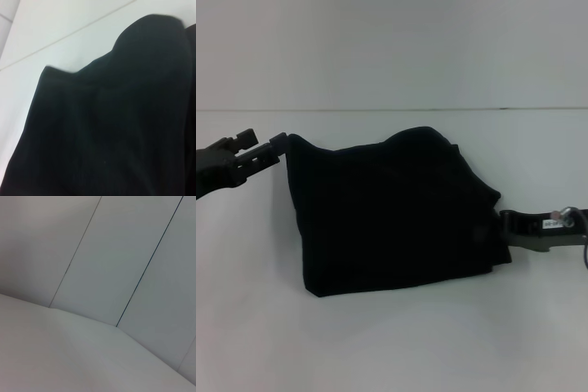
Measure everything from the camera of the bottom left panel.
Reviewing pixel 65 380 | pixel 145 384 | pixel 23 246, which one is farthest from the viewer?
pixel 23 246

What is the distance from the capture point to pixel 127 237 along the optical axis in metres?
1.109

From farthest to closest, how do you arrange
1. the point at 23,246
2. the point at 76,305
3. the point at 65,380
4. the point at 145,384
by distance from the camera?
the point at 76,305 > the point at 23,246 > the point at 145,384 > the point at 65,380

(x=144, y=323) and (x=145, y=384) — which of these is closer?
(x=145, y=384)

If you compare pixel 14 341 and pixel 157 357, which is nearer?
pixel 14 341

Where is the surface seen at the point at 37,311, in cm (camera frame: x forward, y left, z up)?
(87.5, 21.2, -6.0)

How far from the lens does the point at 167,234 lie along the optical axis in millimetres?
1206

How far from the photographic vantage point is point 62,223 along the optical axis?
93.6 centimetres

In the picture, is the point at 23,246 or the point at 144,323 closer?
the point at 23,246

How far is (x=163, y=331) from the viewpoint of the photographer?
3.529ft

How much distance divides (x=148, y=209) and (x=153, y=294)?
1.269 feet

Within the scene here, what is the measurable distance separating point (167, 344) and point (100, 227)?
563mm

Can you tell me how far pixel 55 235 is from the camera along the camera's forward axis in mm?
938

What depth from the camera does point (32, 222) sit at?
88.1 centimetres

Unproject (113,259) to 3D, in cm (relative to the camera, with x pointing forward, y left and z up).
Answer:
(111.0, -7.0, 15.6)

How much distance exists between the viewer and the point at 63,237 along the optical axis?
95.6 cm

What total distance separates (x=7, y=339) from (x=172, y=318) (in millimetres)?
725

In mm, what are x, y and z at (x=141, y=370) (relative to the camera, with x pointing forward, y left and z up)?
(781, -138, -241)

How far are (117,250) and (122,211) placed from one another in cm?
16.4

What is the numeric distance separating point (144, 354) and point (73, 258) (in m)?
0.478

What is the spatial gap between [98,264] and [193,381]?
60.0cm

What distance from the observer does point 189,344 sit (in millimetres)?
980

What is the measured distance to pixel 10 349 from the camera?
52.1 cm
